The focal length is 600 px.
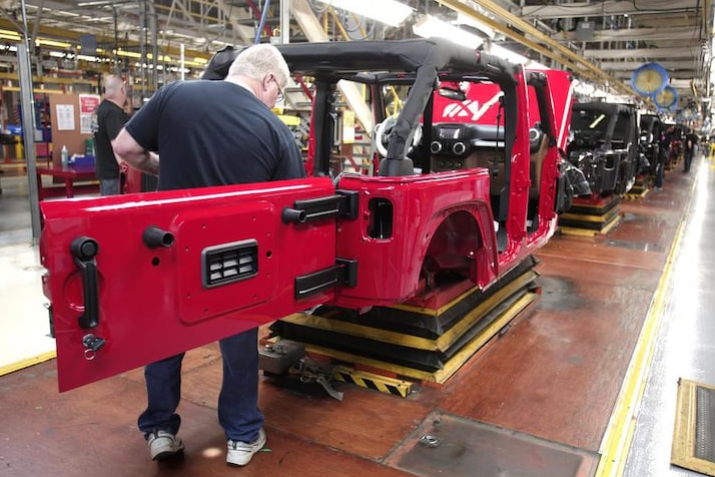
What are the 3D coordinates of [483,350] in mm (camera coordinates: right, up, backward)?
(909, -808, -4307)

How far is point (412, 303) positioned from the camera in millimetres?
3807

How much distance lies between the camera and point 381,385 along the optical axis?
12.0 feet

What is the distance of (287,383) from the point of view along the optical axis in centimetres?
368

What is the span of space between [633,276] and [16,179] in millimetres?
14667

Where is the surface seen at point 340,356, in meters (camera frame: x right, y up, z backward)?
(-0.11, -0.77, -3.92)

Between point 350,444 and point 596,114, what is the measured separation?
30.1ft

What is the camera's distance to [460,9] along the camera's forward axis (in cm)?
853

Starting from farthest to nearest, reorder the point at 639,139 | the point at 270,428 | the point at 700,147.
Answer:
the point at 700,147 → the point at 639,139 → the point at 270,428

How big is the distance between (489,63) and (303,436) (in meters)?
2.36

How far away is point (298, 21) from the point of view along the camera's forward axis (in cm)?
783

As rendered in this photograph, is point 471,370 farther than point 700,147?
No

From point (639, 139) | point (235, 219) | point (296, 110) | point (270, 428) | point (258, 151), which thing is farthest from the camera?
point (639, 139)

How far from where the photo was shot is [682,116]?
34.4 m

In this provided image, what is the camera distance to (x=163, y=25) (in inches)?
495

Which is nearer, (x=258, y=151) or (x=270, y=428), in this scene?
(x=258, y=151)

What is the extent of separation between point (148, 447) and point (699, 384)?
3.43m

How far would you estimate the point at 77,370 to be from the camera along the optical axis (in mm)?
1814

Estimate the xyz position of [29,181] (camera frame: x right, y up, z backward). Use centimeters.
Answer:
(-403, 70, -737)

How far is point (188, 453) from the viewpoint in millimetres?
2888

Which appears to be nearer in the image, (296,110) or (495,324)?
(495,324)

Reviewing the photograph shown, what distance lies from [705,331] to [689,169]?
77.2 ft

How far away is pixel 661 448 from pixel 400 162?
2.06 metres
